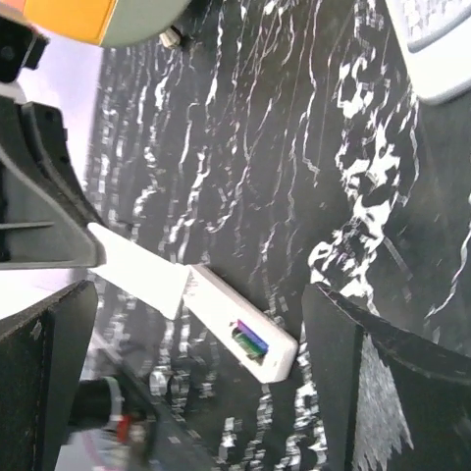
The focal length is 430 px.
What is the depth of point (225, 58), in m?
0.437
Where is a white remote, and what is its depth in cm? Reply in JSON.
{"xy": [257, 342], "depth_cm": 33.0}
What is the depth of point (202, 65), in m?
0.471
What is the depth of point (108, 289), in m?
0.630
